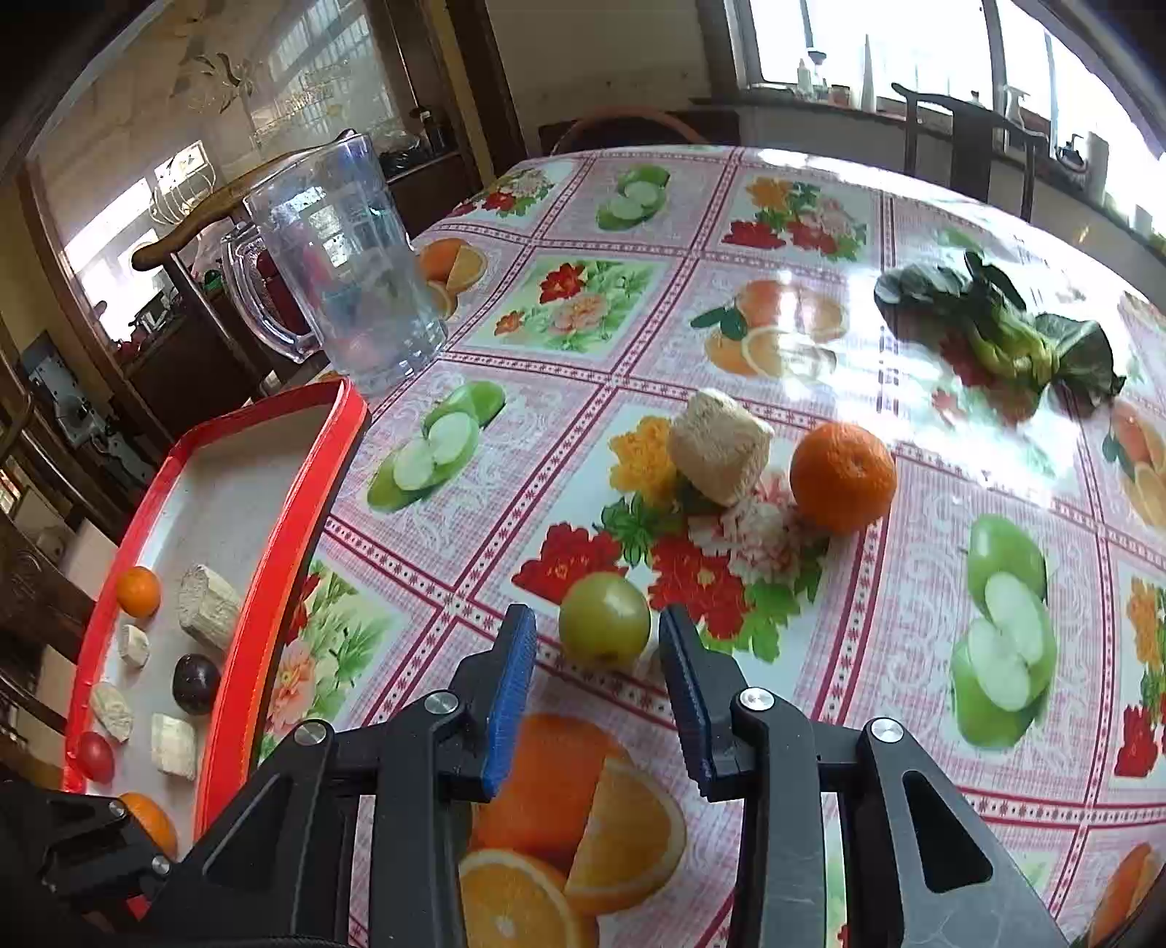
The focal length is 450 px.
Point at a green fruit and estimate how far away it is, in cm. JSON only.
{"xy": [605, 617], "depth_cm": 11.3}
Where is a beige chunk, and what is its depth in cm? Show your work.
Position in the image: (718, 445)
Endpoints: (692, 483), (745, 410)
Size in the image = sqrt((745 - 692)^2 + (483 - 410)^2) = 90 px
Actual size ≈ 3.0 cm
Depth = focal length * actual size / size in the image = 450 * 3.0 / 90 = 15.0 cm
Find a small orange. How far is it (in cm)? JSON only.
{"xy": [844, 478], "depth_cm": 11.8}
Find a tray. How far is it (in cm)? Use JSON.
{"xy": [237, 498], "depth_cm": 21.3}
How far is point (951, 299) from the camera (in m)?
0.166
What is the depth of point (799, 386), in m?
0.179
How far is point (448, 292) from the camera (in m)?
0.291
